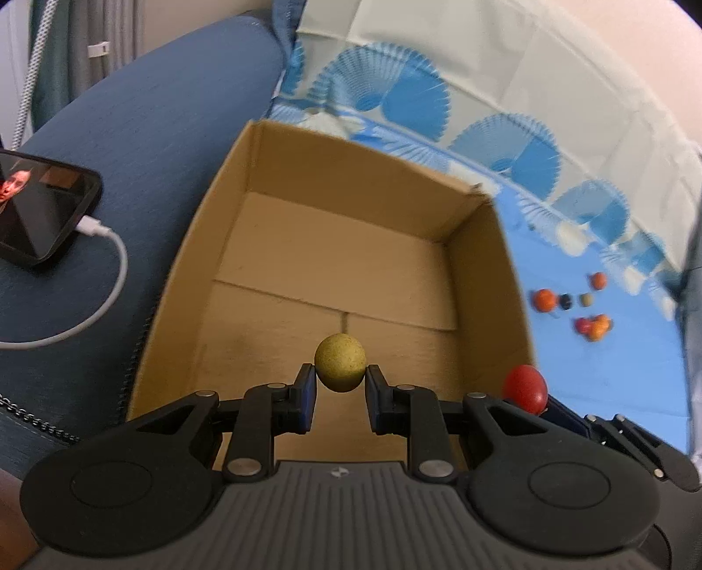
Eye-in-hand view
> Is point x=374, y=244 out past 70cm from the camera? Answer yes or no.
No.
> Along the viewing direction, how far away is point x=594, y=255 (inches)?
24.2in.
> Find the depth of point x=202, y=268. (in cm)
24.9cm.
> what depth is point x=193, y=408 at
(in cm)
8.4cm.
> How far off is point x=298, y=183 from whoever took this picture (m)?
0.354m.
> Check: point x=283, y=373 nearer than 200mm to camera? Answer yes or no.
No.
